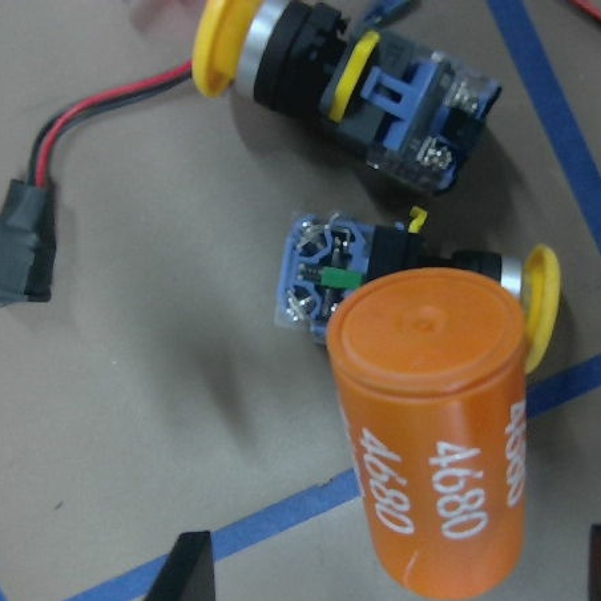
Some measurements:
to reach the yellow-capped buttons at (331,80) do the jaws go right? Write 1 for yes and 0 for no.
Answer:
0
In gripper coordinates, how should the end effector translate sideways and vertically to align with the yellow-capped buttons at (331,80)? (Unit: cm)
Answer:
Go 1.6cm left and 11.8cm up.
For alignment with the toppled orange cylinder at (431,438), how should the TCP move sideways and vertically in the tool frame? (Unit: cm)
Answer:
The offset is 0.6cm right and 3.5cm up.
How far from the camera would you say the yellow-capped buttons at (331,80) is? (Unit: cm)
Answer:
The yellow-capped buttons at (331,80) sit about 15.5cm away.
